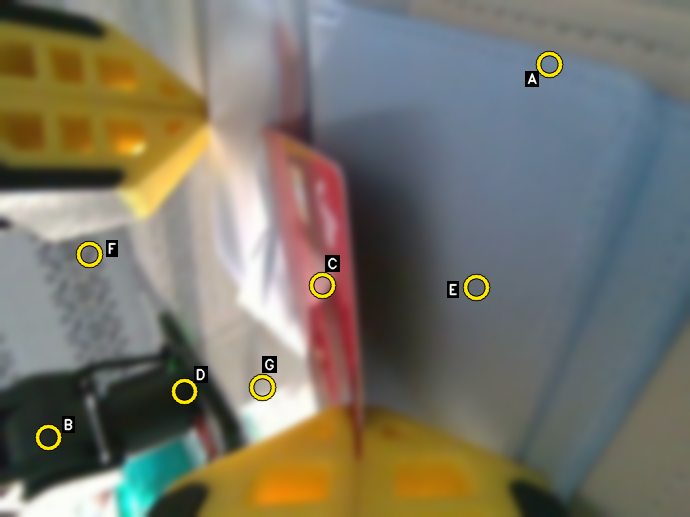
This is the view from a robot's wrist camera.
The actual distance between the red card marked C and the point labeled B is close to 32.1 cm.
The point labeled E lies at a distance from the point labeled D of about 35.0 cm.
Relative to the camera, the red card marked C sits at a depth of 9.0 cm.
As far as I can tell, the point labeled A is 5.4 cm from the camera.
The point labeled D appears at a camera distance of 37.4 cm.
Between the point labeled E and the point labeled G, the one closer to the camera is the point labeled E.
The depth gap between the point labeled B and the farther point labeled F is 30.4 cm.
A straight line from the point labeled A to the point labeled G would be 19.6 cm long.
